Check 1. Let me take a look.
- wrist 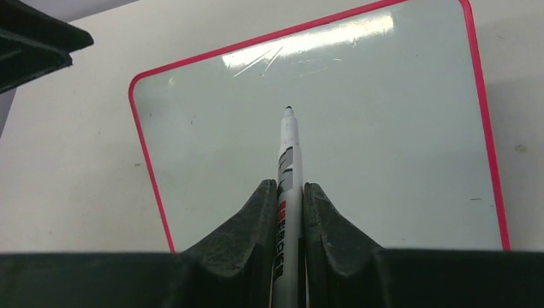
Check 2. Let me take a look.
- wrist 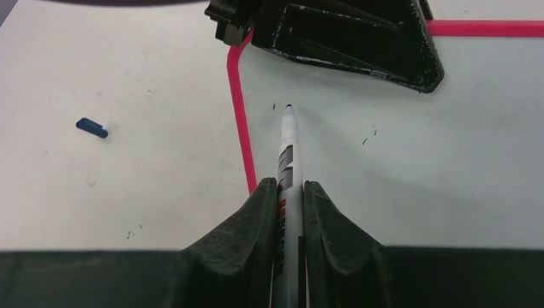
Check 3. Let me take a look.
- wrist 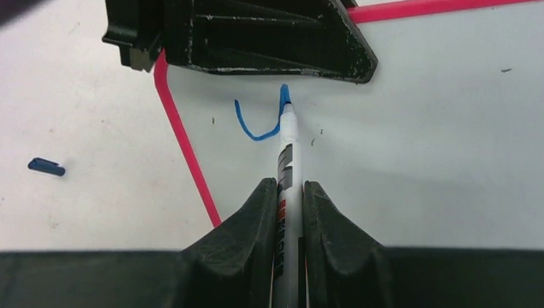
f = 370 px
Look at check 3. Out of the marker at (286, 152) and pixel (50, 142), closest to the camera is the marker at (286, 152).
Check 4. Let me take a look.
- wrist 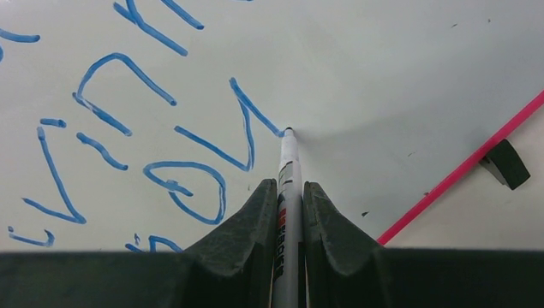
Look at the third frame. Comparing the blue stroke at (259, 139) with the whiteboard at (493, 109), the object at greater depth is the blue stroke.
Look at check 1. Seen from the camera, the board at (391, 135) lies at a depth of 32.2 centimeters.
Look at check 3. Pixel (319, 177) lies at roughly 20.9 centimeters from the camera.
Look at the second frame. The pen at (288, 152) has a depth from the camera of 15.0 centimeters.
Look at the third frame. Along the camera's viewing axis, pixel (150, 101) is 45.7 centimeters out.
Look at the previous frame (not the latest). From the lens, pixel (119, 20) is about 12.7 centimeters away.
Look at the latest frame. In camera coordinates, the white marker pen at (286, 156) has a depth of 16.1 centimeters.
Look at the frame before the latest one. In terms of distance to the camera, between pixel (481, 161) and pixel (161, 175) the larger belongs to pixel (161, 175).
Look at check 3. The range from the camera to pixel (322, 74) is 16.3 centimeters.
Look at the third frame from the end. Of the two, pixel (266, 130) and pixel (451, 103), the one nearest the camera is pixel (451, 103).
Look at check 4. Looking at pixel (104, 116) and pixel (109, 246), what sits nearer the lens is pixel (104, 116).
